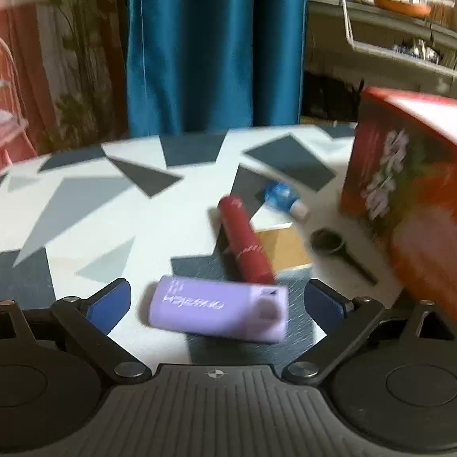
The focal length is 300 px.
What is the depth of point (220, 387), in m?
0.05
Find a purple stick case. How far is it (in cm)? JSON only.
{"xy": [185, 304], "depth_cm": 18.3}
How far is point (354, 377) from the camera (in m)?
0.05
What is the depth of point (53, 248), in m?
0.25
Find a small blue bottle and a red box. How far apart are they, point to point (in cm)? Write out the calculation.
Small blue bottle: at (280, 196), depth ≈ 28.9 cm
Red box: at (442, 180), depth ≈ 15.6 cm
Gap in the image plane ≈ 9.0 cm
Depth gap = 28.9 - 15.6 = 13.3 cm
Distance = sqrt(gap in the image plane^2 + depth gap^2) = sqrt(9.0^2 + 13.3^2) = 16.1 cm
